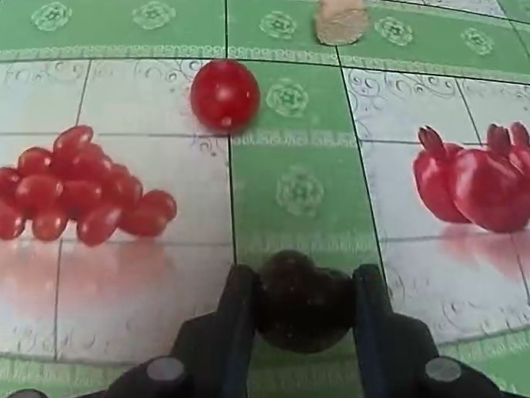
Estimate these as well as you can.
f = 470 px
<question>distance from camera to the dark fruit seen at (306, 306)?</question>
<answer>11 centimetres.</answer>
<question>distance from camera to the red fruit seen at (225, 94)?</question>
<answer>19 centimetres.</answer>
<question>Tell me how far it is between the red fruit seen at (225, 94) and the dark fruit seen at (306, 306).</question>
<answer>10 centimetres.</answer>
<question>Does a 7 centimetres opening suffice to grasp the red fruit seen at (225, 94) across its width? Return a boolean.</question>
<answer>True</answer>
